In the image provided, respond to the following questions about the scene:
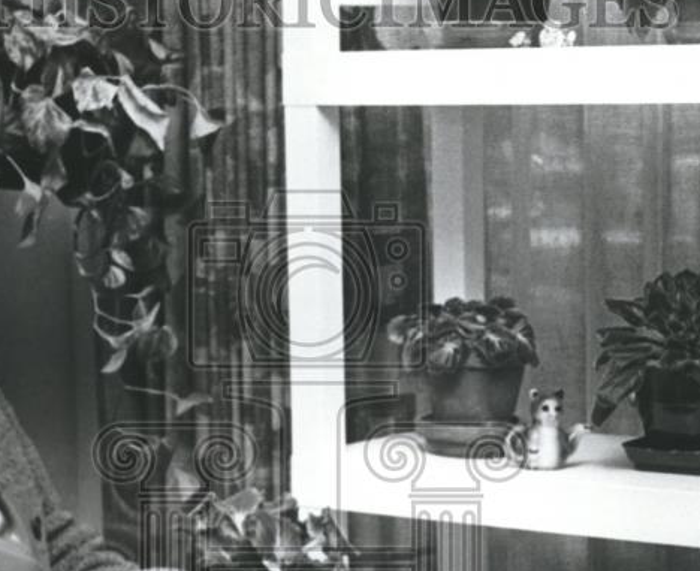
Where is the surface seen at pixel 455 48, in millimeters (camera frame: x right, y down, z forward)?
(114, -257, 2110)

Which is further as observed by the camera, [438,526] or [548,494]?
[438,526]

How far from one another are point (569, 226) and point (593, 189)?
0.05 m

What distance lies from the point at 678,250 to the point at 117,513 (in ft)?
2.39

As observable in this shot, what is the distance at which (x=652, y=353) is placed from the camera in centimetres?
208

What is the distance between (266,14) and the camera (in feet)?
7.75

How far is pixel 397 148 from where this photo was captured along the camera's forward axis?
2.43m

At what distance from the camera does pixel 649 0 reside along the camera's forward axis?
209 cm

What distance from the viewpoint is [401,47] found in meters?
2.29

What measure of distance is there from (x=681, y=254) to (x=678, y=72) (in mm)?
387

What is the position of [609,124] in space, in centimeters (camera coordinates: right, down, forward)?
(31, -19, 232)

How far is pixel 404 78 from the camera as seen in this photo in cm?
207

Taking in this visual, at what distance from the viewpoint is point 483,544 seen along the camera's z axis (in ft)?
7.96

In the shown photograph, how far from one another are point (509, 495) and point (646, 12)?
548 millimetres

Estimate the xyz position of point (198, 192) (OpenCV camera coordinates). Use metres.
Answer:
(-0.18, -0.11, 2.23)

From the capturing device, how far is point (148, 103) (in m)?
1.97

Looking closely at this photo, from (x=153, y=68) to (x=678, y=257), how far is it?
0.68 meters

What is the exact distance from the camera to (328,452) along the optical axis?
218cm

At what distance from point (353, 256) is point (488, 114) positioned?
245 mm
